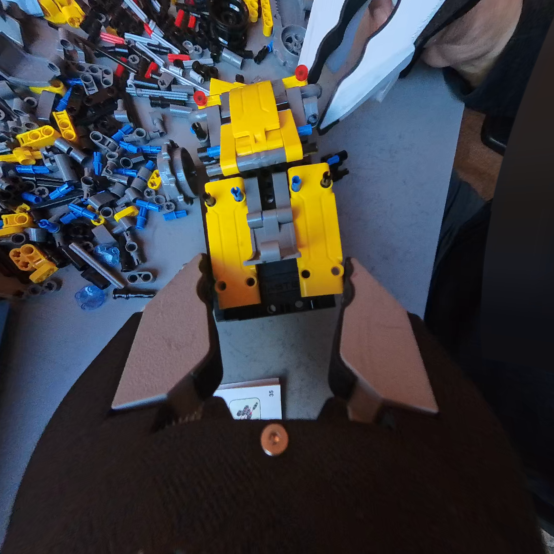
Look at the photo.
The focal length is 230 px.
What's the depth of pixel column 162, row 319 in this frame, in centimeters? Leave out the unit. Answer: 8.5
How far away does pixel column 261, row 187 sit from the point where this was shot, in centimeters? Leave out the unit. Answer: 12.8
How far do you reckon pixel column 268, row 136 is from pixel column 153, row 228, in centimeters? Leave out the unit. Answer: 10.3
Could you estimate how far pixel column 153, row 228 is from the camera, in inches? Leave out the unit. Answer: 6.5
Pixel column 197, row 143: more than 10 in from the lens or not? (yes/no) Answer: No
